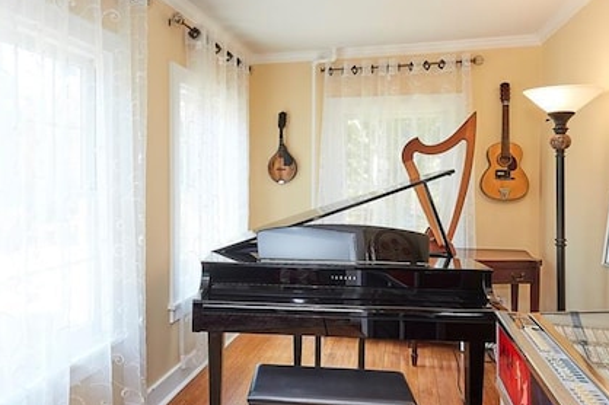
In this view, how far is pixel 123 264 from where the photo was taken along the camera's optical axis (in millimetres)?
2183

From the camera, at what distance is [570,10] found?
3132 mm

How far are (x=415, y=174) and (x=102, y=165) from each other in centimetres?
164

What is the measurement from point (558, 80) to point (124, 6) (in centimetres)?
296

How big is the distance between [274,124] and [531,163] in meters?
2.18

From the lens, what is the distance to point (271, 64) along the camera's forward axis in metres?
4.36

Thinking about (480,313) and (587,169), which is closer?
(480,313)

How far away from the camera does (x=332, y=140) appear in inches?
164

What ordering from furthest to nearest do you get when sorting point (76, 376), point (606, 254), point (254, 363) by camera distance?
point (254, 363), point (76, 376), point (606, 254)

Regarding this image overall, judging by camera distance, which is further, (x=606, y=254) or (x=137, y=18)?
(x=137, y=18)

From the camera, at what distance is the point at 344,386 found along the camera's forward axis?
6.37ft

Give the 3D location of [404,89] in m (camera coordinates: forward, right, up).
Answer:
(4.03, 0.84, 0.96)

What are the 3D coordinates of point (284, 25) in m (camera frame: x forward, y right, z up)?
(3.44, -0.15, 1.32)

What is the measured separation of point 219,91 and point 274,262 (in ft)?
5.29

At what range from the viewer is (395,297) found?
2.30 m

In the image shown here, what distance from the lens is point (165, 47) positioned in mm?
2742

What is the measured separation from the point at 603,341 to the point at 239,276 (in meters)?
1.49

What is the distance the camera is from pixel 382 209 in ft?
13.2

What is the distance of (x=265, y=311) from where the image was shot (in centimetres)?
224

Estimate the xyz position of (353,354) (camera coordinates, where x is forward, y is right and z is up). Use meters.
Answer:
(3.69, 0.36, -1.15)

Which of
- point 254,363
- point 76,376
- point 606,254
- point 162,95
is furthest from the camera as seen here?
point 254,363

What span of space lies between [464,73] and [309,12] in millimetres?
1498

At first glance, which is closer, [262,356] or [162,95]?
[162,95]
